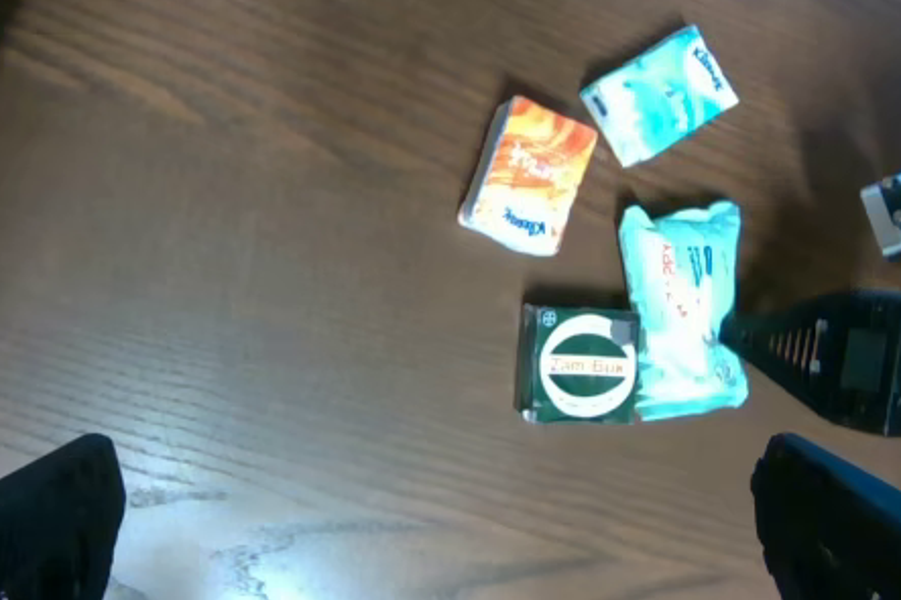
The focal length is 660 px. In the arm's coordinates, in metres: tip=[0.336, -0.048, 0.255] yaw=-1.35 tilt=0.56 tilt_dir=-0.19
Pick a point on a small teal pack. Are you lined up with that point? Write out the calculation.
Small teal pack: pixel (664, 94)
Spot straight below the gripper: (308, 328)
Gap right in the image ≈ 0.190 m
Gap up in the image ≈ 0.130 m
Image right, in the arm's axes = (cos(yaw), sin(yaw)) = (cos(-1.35), sin(-1.35)) = (0.219, -0.976)
Image up, in the arm's axes = (-sin(yaw), cos(yaw)) = (0.976, 0.219)
Move = gap right × image right + gap up × image up = 0.190 × (0.219, -0.976) + 0.130 × (0.976, 0.219) = (0.168, -0.157) m
Goal = tip + move = (0.336, -0.048) + (0.168, -0.157) = (0.504, -0.205) m
Distance to move = √(0.168² + (-0.157)²) = 0.230 m
Lined up (within 0.02 m)? 0.230 ≥ 0.02, so no
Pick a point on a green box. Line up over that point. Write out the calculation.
Green box: pixel (578, 367)
Spot straight below the gripper: (308, 328)
Gap right in the image ≈ 0.142 m
Gap up in the image ≈ -0.021 m
Image right, in the arm's axes = (cos(yaw), sin(yaw)) = (cos(-1.35), sin(-1.35)) = (0.219, -0.976)
Image up, in the arm's axes = (-sin(yaw), cos(yaw)) = (0.976, 0.219)
Move = gap right × image right + gap up × image up = 0.142 × (0.219, -0.976) + (-0.021) × (0.976, 0.219) = (0.011, -0.143) m
Goal = tip + move = (0.336, -0.048) + (0.011, -0.143) = (0.347, -0.191) m
Distance to move = √(0.011² + (-0.143)²) = 0.143 m
Lined up already (within 0.02 m)? 0.143 ≥ 0.02, so no
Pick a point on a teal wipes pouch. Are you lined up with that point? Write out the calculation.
Teal wipes pouch: pixel (678, 247)
Spot straight below the gripper: (308, 328)
Gap right in the image ≈ 0.199 m
Gap up in the image ≈ 0.045 m
Image right, in the arm's axes = (cos(yaw), sin(yaw)) = (cos(-1.35), sin(-1.35)) = (0.219, -0.976)
Image up, in the arm's axes = (-sin(yaw), cos(yaw)) = (0.976, 0.219)
Move = gap right × image right + gap up × image up = 0.199 × (0.219, -0.976) + 0.045 × (0.976, 0.219) = (0.088, -0.184) m
Goal = tip + move = (0.336, -0.048) + (0.088, -0.184) = (0.424, -0.232) m
Distance to move = √(0.088² + (-0.184)²) = 0.204 m
Lined up (within 0.02 m)? 0.204 ≥ 0.02, so no
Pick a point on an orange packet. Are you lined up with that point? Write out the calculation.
Orange packet: pixel (515, 210)
Spot straight below the gripper: (308, 328)
Gap right in the image ≈ 0.104 m
Gap up in the image ≈ 0.063 m
Image right, in the arm's axes = (cos(yaw), sin(yaw)) = (cos(-1.35), sin(-1.35)) = (0.219, -0.976)
Image up, in the arm's axes = (-sin(yaw), cos(yaw)) = (0.976, 0.219)
Move = gap right × image right + gap up × image up = 0.104 × (0.219, -0.976) + 0.063 × (0.976, 0.219) = (0.084, -0.088) m
Goal = tip + move = (0.336, -0.048) + (0.084, -0.088) = (0.420, -0.136) m
Distance to move = √(0.084² + (-0.088)²) = 0.122 m
Lined up (within 0.02 m)? 0.122 ≥ 0.02, so no
